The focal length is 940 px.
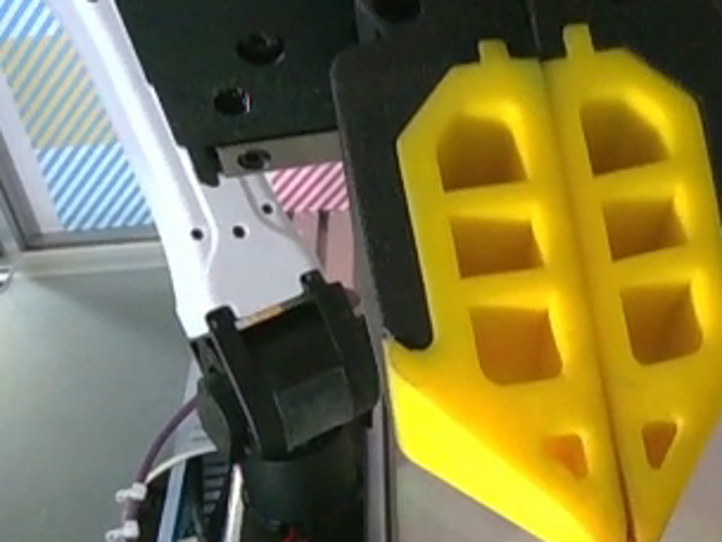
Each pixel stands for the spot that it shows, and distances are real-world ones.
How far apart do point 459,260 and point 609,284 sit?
0.062 ft

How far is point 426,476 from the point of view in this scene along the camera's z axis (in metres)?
0.55

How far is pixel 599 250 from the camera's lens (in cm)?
11.4

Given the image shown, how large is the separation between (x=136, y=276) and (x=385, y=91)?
0.66m

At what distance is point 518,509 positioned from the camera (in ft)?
0.38

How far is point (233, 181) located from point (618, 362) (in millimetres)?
347

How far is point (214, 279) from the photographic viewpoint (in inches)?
17.48

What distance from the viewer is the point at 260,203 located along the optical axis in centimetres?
45.5

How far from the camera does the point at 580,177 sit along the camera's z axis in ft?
0.38

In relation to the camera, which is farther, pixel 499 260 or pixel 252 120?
pixel 252 120

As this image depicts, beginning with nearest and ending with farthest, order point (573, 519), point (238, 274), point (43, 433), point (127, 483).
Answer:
1. point (573, 519)
2. point (238, 274)
3. point (127, 483)
4. point (43, 433)

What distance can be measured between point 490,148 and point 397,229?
1.7 cm

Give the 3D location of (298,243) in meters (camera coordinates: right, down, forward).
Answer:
(-0.028, -0.012, 0.456)

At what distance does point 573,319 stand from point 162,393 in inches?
21.78

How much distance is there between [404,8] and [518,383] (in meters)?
0.05

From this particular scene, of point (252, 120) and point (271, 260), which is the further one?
point (271, 260)

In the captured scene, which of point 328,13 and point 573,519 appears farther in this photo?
point 328,13

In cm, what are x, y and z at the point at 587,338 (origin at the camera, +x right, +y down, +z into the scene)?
(2.8, 0.8, 11.1)

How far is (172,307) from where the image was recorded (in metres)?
0.71

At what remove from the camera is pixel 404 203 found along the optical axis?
4.54 inches

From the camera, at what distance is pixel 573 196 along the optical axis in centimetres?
11.5

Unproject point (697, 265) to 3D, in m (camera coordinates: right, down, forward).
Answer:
(0.042, -0.001, 0.114)

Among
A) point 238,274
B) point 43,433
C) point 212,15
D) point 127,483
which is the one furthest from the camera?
point 43,433
